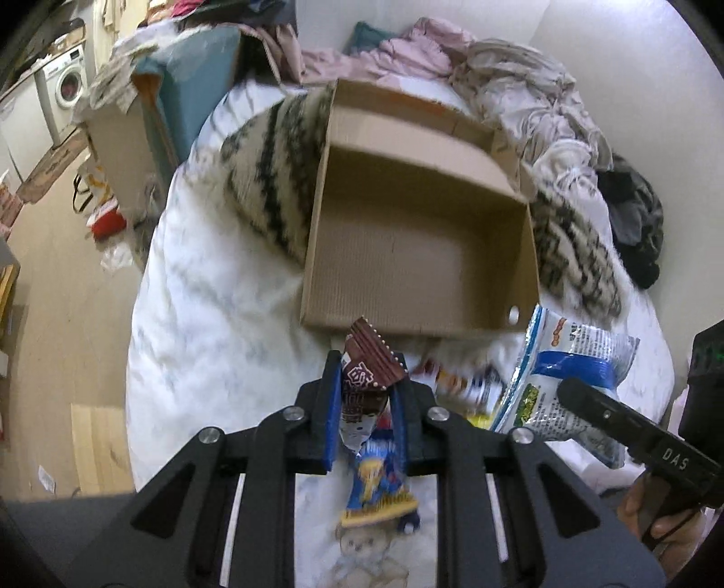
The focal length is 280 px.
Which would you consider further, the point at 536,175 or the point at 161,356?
the point at 536,175

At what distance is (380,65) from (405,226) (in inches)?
42.41

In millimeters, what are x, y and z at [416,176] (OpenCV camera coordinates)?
(62, -136, 310)

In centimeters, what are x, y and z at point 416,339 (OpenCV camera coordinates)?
(6.5, 6.2, 34.4)

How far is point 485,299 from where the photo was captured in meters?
0.40

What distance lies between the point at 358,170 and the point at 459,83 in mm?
1276

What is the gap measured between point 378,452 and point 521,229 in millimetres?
336

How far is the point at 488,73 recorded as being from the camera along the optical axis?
0.87m

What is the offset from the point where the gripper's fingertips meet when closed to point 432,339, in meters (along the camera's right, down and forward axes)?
(0.088, 0.029, 0.219)

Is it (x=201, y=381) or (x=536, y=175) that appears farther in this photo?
(x=536, y=175)

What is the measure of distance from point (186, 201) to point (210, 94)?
0.32 metres

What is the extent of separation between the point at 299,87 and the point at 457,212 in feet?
2.23

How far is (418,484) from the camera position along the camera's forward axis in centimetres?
25.2

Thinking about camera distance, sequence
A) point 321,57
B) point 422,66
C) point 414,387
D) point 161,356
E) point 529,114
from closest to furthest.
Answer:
point 414,387
point 161,356
point 529,114
point 321,57
point 422,66

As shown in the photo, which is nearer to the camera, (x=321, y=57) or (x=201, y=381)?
(x=201, y=381)

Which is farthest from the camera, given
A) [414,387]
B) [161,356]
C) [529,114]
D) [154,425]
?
[529,114]

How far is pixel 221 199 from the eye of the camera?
1.253 feet

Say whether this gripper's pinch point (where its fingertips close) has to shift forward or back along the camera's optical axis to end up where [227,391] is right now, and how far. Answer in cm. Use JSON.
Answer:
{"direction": "forward", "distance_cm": 12.5}

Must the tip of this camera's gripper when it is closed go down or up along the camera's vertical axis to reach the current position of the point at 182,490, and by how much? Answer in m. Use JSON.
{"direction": "down", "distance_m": 0.019}

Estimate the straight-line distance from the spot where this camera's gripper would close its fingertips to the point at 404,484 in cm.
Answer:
19.7

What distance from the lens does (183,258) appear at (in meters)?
0.31

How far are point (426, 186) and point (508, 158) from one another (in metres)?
0.19

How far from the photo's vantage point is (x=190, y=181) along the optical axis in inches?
15.36

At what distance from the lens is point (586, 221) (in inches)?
16.05

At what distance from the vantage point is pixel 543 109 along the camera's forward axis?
2.189ft

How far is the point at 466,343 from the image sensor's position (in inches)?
14.18

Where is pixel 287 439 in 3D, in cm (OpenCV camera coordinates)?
(-2.2, 4.2, 6.9)
